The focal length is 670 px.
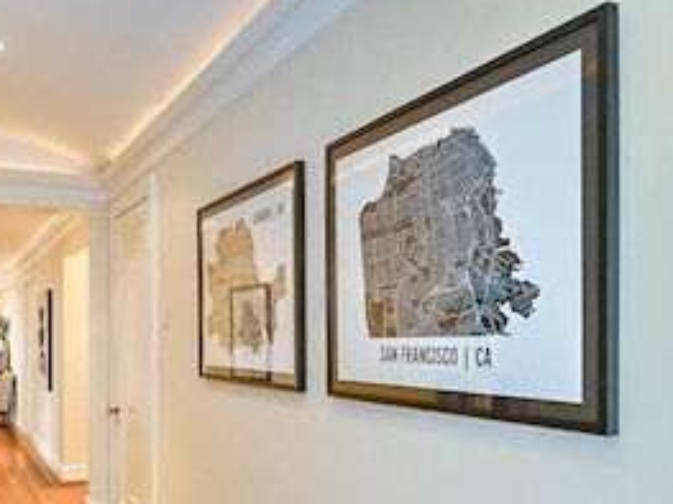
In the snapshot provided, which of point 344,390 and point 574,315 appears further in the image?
point 344,390

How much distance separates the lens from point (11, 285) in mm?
9644

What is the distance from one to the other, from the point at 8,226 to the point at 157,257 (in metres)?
3.83

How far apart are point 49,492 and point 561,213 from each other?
5413mm

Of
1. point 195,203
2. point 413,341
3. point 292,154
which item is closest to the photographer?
point 413,341

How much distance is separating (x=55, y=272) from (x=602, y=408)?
6.14 meters

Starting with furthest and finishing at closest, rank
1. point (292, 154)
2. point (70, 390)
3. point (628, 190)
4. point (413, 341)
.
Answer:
point (70, 390) → point (292, 154) → point (413, 341) → point (628, 190)

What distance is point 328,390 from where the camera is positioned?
1.97m

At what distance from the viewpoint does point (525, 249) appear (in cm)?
142

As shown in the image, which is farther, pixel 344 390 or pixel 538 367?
pixel 344 390

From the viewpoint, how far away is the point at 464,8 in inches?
65.9

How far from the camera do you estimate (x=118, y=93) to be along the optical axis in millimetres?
3182

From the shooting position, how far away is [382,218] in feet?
5.90

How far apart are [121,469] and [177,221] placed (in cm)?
190

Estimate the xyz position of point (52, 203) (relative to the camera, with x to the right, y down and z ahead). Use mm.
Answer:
(-1860, -316, 4156)

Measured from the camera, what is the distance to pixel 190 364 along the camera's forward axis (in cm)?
303

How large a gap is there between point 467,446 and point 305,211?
963 millimetres

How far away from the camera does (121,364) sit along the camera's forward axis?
412cm

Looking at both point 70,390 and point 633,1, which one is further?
point 70,390

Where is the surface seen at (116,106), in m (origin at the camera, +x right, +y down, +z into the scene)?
(-1.12, -0.72, 3.33)

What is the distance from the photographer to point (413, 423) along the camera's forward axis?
1.68 meters

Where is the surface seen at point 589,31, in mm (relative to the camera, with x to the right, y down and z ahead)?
(428, -376, 1372)

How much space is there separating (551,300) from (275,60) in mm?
1466
